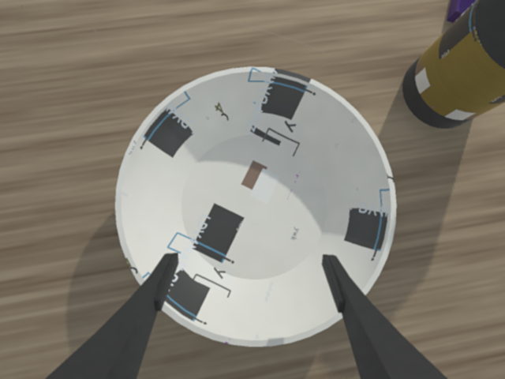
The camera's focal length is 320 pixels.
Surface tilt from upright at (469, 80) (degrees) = 0
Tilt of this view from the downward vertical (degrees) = 10
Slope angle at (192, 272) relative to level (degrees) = 43
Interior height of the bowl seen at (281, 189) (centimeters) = 3.0
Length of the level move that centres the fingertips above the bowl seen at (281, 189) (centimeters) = 2.8
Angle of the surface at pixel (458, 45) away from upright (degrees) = 0
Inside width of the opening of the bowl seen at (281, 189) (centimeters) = 12.6
